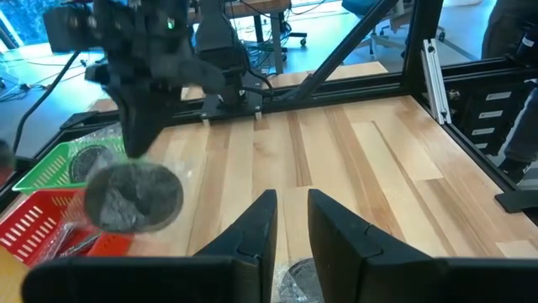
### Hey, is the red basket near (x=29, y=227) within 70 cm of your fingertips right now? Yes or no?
yes

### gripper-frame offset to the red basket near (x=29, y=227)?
32.7 cm to the left / 15.4 cm down / 20.0 cm forward

